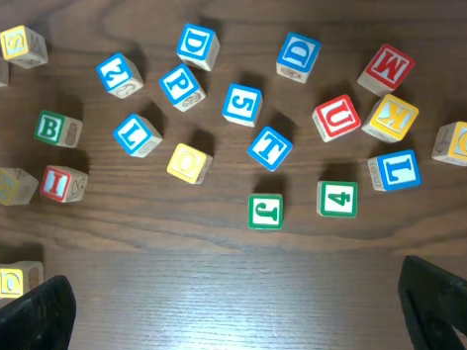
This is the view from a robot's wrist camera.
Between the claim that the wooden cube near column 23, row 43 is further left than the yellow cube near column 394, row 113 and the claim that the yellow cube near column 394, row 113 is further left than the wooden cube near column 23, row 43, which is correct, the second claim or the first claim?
the first claim

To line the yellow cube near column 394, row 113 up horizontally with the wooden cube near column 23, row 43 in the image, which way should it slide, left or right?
left

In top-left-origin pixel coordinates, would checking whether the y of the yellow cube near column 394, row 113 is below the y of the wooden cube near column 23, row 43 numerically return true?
no

